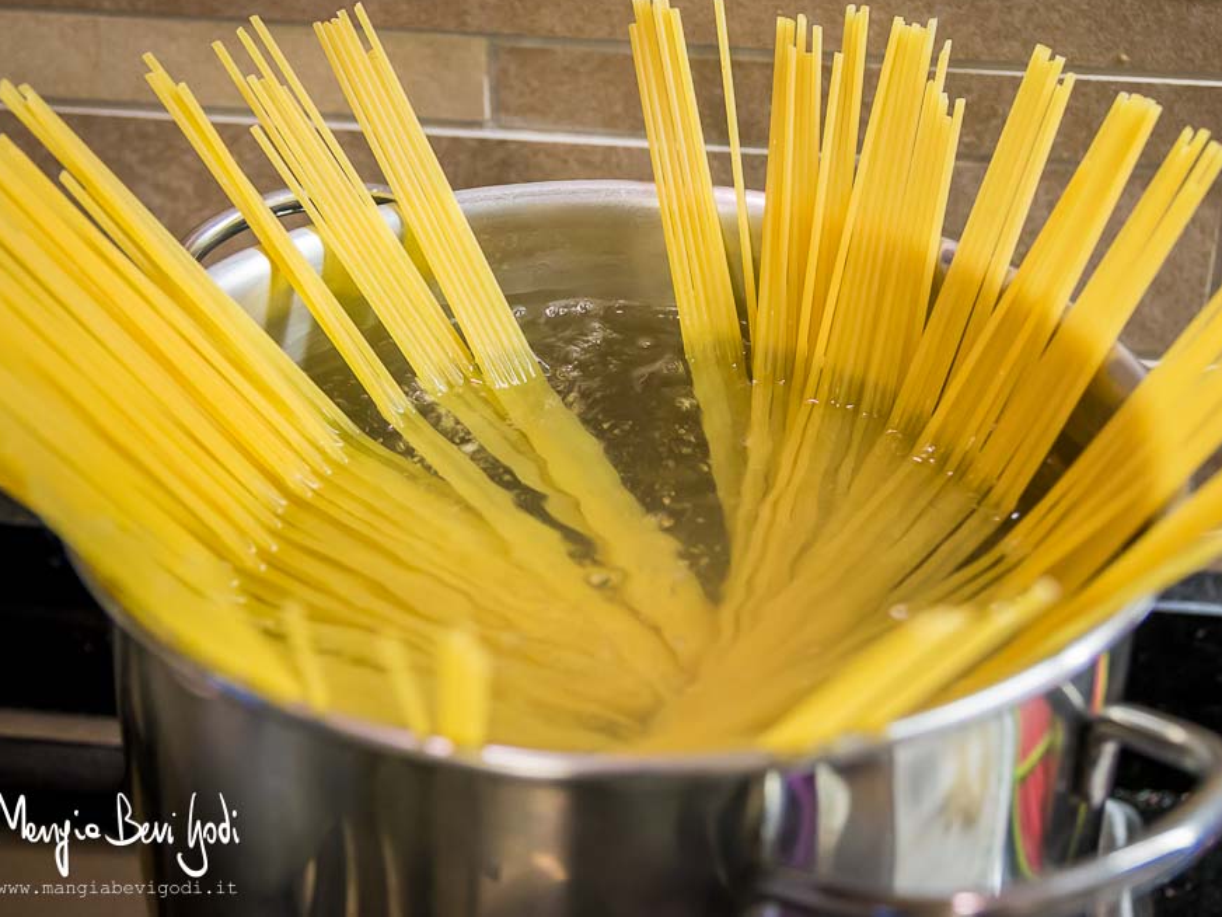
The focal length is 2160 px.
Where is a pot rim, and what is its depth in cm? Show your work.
Pixel: (635, 764)
Endpoints: (84, 583), (1135, 627)
Apparent size = sqrt((1135 - 84)**2 + (627 - 583)**2) = 1052 px
Actual size ~ 21.8 cm
Depth = focal length * actual size / apparent size = 2160 * 21.8 / 1052 = 44.8 cm
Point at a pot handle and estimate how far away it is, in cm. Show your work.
Pixel: (238, 223)
Endpoints: (182, 243), (384, 187)
Apparent size = sqrt((384 - 182)**2 + (243 - 187)**2) = 210 px
Actual size ~ 6.1 cm
Depth = focal length * actual size / apparent size = 2160 * 6.1 / 210 = 62.7 cm
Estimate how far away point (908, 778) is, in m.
0.46
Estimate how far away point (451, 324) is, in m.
0.66
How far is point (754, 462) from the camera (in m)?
0.62
